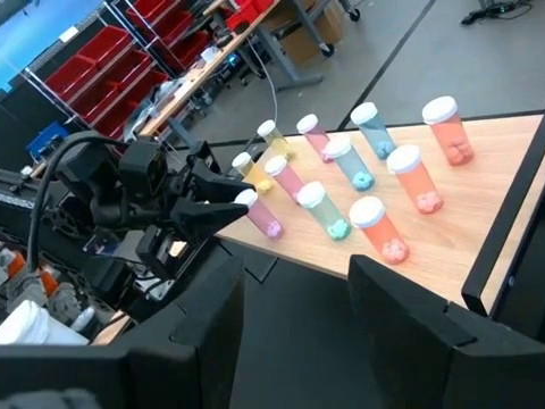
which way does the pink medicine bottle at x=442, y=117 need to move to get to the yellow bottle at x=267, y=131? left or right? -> left
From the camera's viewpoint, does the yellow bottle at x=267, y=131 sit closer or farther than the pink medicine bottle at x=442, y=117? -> farther
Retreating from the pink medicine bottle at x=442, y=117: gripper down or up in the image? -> down
